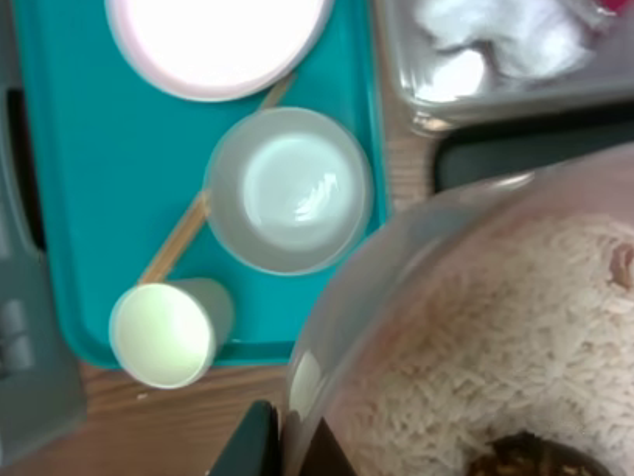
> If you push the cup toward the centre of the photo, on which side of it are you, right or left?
Left
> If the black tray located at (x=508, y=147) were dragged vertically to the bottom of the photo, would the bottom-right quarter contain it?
Yes
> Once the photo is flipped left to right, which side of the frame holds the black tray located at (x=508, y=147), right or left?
Left
